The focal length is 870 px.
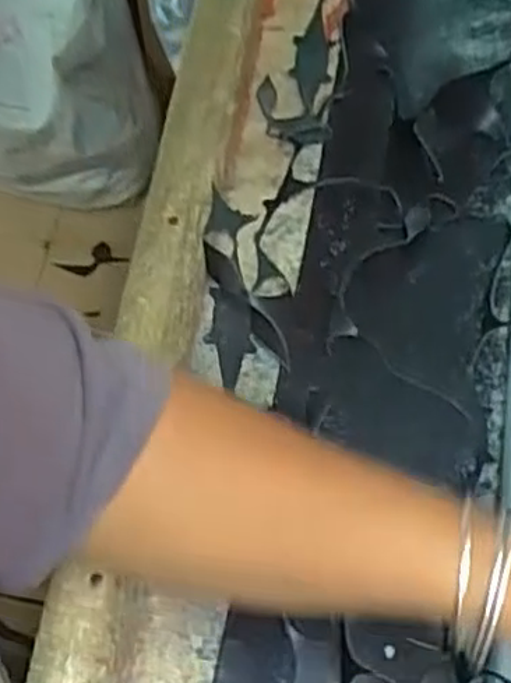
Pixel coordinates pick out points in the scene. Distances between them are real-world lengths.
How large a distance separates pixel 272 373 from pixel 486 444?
13.6 centimetres

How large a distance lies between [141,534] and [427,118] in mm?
380

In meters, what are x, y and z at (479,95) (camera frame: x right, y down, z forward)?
(0.154, -0.163, 0.633)

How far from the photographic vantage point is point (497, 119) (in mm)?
635

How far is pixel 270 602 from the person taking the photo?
14.42 inches

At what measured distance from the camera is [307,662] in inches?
17.47

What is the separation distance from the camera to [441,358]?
0.544m

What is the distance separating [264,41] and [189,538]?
42.4cm

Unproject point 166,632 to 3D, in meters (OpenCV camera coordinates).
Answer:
(-0.048, 0.155, 0.446)

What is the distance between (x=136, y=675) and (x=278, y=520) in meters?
0.152

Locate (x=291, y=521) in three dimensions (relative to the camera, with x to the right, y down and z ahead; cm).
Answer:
(1.4, 7.3, 34.4)

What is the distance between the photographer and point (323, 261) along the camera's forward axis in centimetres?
57.0

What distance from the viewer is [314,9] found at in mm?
679

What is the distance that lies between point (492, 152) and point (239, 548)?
39.1cm

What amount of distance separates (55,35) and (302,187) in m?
1.002

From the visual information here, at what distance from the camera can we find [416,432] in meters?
0.518

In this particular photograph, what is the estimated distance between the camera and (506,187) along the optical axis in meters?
0.621

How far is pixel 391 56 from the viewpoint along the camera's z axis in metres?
0.668
